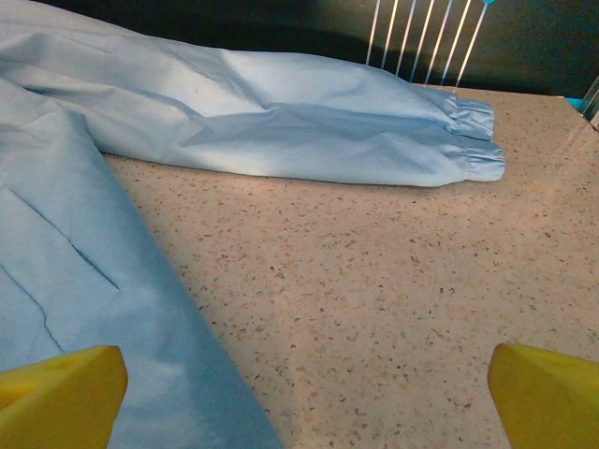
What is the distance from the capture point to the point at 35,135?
23.9 centimetres

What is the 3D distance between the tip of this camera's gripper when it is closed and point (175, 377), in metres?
0.09

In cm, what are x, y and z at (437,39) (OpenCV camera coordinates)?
(15.6, -21.6, 41.5)

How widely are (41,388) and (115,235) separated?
5.35 inches

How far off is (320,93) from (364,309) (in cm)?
19.1

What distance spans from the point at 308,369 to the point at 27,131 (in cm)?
23.7

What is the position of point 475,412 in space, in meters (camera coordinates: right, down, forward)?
(0.084, 0.089, 0.174)

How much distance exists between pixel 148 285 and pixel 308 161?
0.14 metres

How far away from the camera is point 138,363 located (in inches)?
6.28

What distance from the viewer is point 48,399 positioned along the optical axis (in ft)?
0.22

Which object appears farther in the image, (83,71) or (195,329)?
(83,71)

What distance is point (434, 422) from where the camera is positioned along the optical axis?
0.17m

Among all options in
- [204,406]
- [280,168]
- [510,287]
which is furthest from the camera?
[280,168]

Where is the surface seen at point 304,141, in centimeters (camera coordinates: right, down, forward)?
(0.3, -6.4, 27.0)

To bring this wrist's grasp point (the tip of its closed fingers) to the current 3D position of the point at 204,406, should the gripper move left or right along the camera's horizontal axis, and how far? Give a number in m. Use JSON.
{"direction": "left", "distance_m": 0.042}

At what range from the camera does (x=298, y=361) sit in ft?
0.61

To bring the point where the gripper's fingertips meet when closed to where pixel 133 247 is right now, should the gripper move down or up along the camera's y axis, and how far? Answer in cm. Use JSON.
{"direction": "up", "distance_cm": 2.5}

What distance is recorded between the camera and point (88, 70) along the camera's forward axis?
25.6 cm

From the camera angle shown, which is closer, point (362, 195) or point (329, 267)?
point (329, 267)

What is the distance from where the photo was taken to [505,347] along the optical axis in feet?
0.29

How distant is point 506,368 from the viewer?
86 millimetres

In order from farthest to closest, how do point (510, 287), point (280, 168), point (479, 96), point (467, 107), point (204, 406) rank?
point (479, 96) → point (467, 107) → point (280, 168) → point (510, 287) → point (204, 406)

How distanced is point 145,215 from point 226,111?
108 millimetres

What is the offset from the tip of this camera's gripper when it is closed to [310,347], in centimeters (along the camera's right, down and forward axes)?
(0.4, 2.8, 9.9)

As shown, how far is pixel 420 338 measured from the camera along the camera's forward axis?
20.0 cm

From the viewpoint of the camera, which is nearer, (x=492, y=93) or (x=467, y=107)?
(x=467, y=107)

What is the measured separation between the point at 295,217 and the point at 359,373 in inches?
4.37
